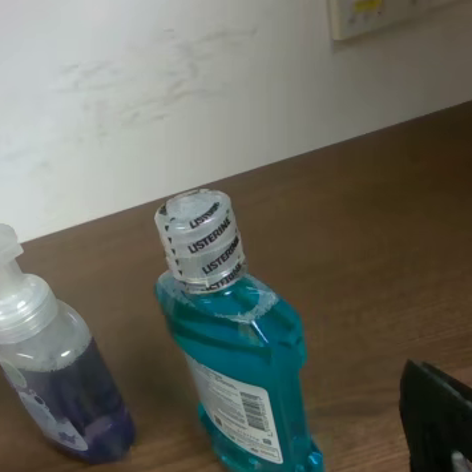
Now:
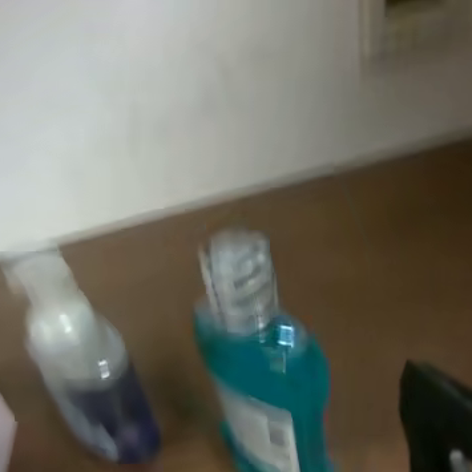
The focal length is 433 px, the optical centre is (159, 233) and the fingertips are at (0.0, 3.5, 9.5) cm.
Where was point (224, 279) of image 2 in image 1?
[183, 242]
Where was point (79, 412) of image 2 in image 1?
[42, 407]
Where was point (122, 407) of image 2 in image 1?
[90, 400]
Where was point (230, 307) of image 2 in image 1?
[193, 275]
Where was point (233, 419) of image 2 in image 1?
[206, 400]
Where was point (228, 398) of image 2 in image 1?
[198, 376]
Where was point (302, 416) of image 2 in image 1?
[278, 389]
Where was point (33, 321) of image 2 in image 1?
out of view
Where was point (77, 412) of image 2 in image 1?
[41, 408]
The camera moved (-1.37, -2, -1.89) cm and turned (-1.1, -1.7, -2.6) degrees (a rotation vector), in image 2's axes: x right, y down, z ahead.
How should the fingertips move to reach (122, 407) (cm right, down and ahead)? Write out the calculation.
Match in image 1: (90, 400)
Lens distortion: small
Without the rotation = (90, 400) rotated by (1.1, 1.7, 2.6) degrees = (96, 387)
Parallax in x = 96 - 122 = -26 px
Pixels from centre = 96 - 159 = -63 px
Depth = (focal length * move right - pixels from centre * move ahead) / parallax = (433 * (-1.37) - (-63) * (-1.89)) / (-26) = (-593.21 - 119.07) / (-26) = -712.28 / (-26) = 27.4 cm
Right of the camera = (x - centre x) * depth / focal length = (122 - 159) * 27.4 / 433 = -2.3 cm
Down from the camera = (y - centre y) * depth / focal length = (407 - 233) * 27.4 / 433 = 11.0 cm
Offset = (right, down, depth) - fingertips = (-2.3, 11.0, 27.4) - (0.0, 3.5, 9.5) = (-2.3, 7.5, 17.9) cm
If I closed now, would that point be between the fingertips? no
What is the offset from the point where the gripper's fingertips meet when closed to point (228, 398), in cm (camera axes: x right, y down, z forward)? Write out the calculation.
Match in image 1: (198, 376)
Lens distortion: small
Without the rotation = (198, 376) rotated by (1.1, 1.7, 2.6) degrees = (204, 369)
Parallax in y = 369 - 398 = -29 px
Pixels from centre = 369 - 233 = 136 px
Depth = (focal length * move down - pixels from centre * move ahead) / parallax = (433 * (-2) - 136 * (-1.89)) / (-29) = (-866 - (-257.04)) / (-29) = -608.96 / (-29) = 21.0 cm
Right of the camera = (x - centre x) * depth / focal length = (228 - 159) * 21.0 / 433 = 3.3 cm
Down from the camera = (y - centre y) * depth / focal length = (398 - 233) * 21.0 / 433 = 8.0 cm
Offset = (right, down, depth) - fingertips = (3.3, 8.0, 21.0) - (0.0, 3.5, 9.5) = (3.3, 4.5, 11.5) cm
If I closed now, would that point be between the fingertips? no
